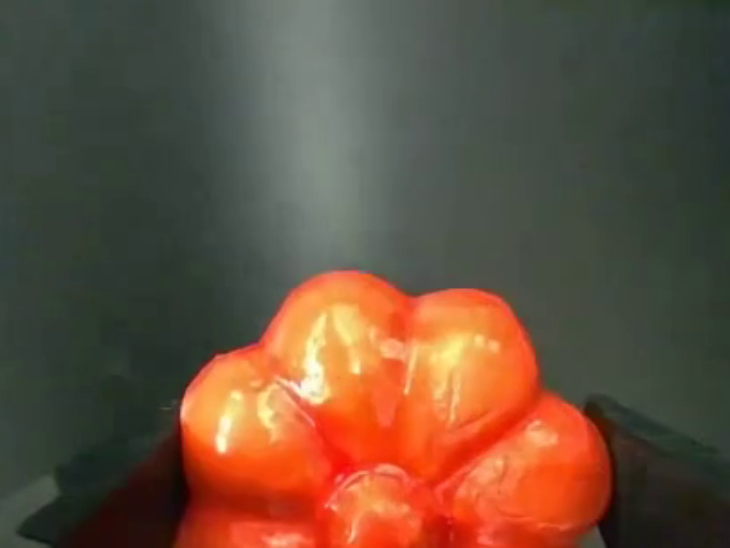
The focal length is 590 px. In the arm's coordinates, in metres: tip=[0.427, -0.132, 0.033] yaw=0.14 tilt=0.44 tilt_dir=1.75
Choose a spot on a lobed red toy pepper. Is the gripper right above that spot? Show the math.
Lobed red toy pepper: pixel (383, 471)
Going straight down, the gripper lands at: (387, 431)
Error right in the picture ≈ -0.003 m
Error up in the picture ≈ -0.004 m
Picture right, in the arm's axes = (cos(yaw), sin(yaw)) = (cos(0.14), sin(0.14)) = (0.990, 0.140)
Picture up, in the arm's axes = (-sin(yaw), cos(yaw)) = (-0.140, 0.990)
Move = error right × picture right + error up × picture up = -0.003 × (0.990, 0.140) + (-0.004) × (-0.140, 0.990) = (-0.002, -0.004) m
New position = tip + move = (0.427, -0.132) + (-0.002, -0.004) = (0.425, -0.136) m
Distance to move = √((-0.002)² + (-0.004)²) = 0.004 m
Lined up (within 0.02 m)? 0.004 < 0.02, so yes
